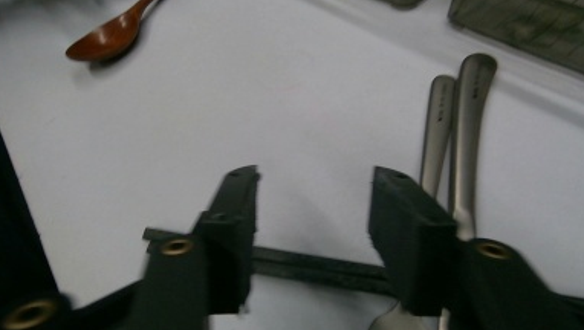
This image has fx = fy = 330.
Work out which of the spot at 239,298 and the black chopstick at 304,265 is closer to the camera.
The spot at 239,298.
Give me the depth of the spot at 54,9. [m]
0.321 m.
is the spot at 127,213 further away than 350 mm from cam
No.
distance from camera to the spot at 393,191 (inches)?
3.4 in.
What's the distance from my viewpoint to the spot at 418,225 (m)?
0.071 m.
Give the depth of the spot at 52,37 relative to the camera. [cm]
29.0 cm.
